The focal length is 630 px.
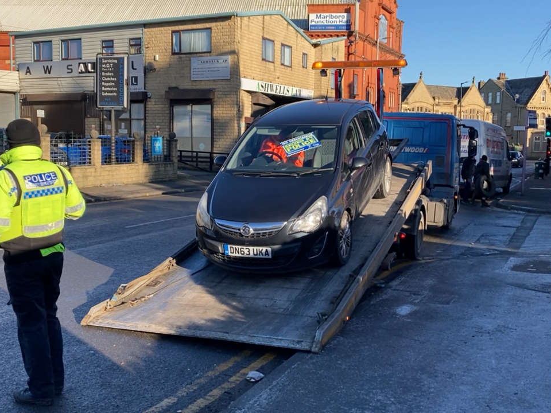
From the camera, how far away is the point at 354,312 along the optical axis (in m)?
6.88

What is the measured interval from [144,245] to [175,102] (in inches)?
904

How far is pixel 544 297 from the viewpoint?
772 cm

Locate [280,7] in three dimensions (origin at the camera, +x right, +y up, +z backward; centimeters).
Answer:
(41, 1522, -4795)

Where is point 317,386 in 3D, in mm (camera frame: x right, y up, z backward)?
(321, -1369, -4772)

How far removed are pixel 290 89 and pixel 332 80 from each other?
21.2 ft

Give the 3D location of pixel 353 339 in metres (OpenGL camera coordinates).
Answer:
(0.74, -1.26, -5.95)

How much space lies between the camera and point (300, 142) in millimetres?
7866

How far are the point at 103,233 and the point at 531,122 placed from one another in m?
18.2

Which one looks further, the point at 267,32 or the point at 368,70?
the point at 368,70

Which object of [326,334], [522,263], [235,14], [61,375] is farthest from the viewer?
[235,14]

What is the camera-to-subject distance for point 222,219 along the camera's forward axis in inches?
264

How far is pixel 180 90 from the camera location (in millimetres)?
32041

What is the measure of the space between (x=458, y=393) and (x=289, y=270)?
238cm

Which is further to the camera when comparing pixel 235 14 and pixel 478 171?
pixel 235 14

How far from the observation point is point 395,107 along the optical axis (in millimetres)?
59029

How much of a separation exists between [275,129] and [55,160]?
585 inches

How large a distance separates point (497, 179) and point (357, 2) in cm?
2487

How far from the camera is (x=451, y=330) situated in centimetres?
628

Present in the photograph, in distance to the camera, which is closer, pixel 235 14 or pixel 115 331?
pixel 115 331

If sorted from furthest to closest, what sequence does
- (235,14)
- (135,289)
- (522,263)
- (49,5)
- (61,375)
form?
(49,5) → (235,14) → (522,263) → (135,289) → (61,375)

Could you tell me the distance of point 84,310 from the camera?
22.3 feet

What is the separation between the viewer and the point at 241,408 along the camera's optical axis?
432cm
